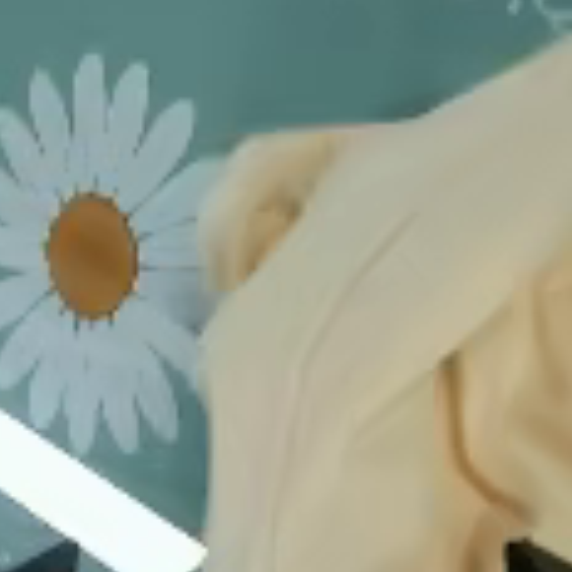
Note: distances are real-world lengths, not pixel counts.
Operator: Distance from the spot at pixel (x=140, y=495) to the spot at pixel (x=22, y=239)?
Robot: 9.7 centimeters.
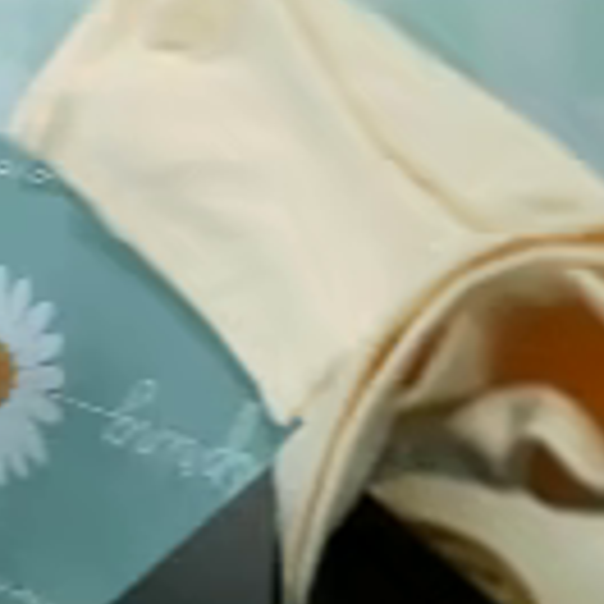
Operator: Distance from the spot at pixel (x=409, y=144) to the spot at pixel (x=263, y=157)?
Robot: 7.2 centimeters.
